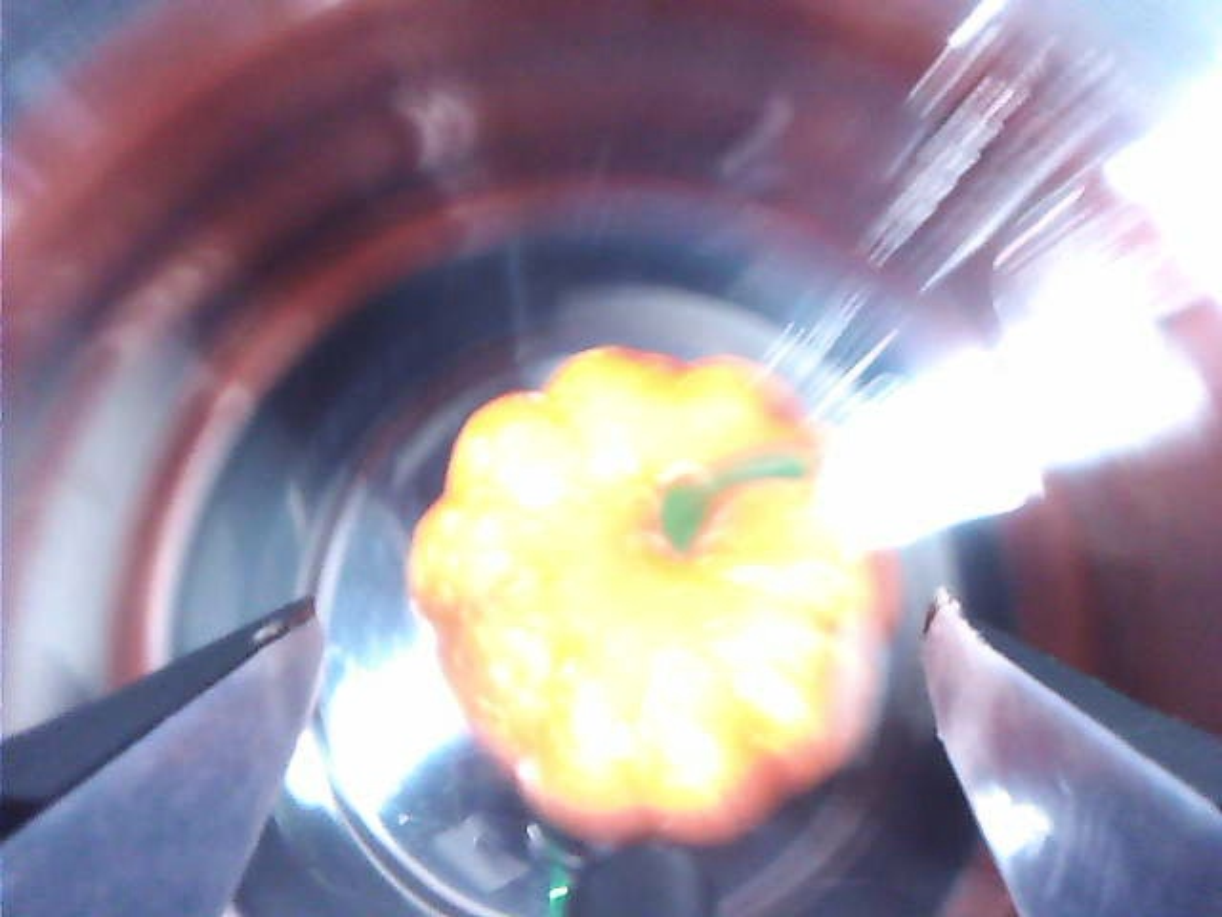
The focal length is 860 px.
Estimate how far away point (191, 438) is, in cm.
17.7
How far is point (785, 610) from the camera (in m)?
0.128
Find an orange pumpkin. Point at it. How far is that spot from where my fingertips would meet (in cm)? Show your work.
Where the fingertips would meet: pixel (625, 622), depth ≈ 13.4 cm
Orange pumpkin: pixel (575, 518), depth ≈ 13.2 cm
Forward = object depth - fingertip depth = 13.2 - 13.4 = -0.2 cm
Right of the fingertips ≈ -0.8 cm
Down from the fingertips ≈ -1.6 cm
Distance = sqrt(forward^2 + right^2 + down^2) = sqrt((-0.2)^2 + (-0.8)^2 + (-1.6)^2) = 1.8 cm
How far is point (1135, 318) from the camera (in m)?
0.151
